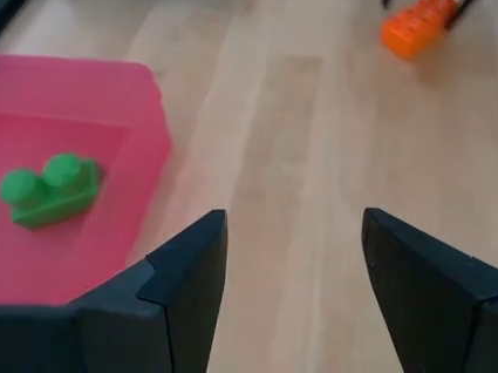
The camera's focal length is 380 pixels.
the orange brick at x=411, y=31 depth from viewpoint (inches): 12
